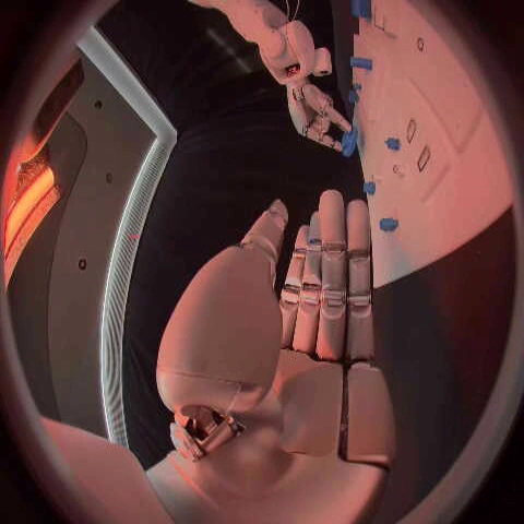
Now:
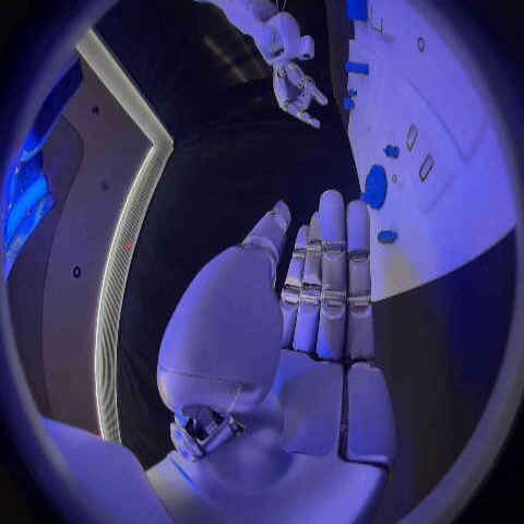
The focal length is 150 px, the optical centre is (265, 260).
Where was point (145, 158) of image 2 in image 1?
[149, 150]
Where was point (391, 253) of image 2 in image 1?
[391, 241]
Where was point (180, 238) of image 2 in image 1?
[185, 229]
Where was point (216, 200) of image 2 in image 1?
[221, 191]
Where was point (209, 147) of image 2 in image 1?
[213, 139]
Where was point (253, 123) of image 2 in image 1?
[257, 115]
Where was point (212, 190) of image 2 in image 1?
[216, 181]
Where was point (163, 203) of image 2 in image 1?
[167, 195]
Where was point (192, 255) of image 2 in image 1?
[197, 246]
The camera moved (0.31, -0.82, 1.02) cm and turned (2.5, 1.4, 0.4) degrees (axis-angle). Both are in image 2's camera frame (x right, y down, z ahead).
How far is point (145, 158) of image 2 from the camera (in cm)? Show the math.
Same point in image 1: (149, 150)
Lens distortion: too large to triangulate
Depth by eye ≈ 123.2 cm
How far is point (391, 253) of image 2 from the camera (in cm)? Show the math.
Same point in image 1: (391, 241)
Lens distortion: too large to triangulate
Depth by eye ≈ 16.2 cm
